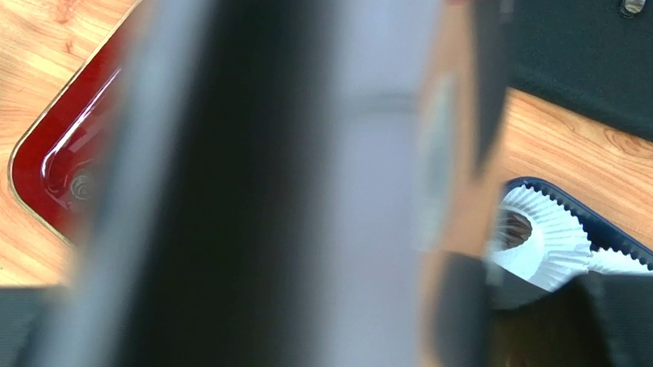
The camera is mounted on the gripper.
Q1. What's the straight distance from the surface at x=20, y=110 over to the surface at x=66, y=213? Answer in a sentence.
A1. Going straight from the surface at x=20, y=110 to the surface at x=66, y=213 covers 7.7 cm.

Q2. What's the straight distance from the surface at x=620, y=106 over to the surface at x=100, y=91? Answer in a sentence.
A2. Going straight from the surface at x=620, y=106 to the surface at x=100, y=91 covers 32.7 cm.

Q3. What's the straight distance from the surface at x=73, y=153 over to the surface at x=558, y=271? Answer in a sentence.
A3. Going straight from the surface at x=73, y=153 to the surface at x=558, y=271 covers 30.1 cm.

Q4. I need to know if the surface at x=620, y=106 is closer than 50 cm to the camera. Reply YES or NO.
A4. YES

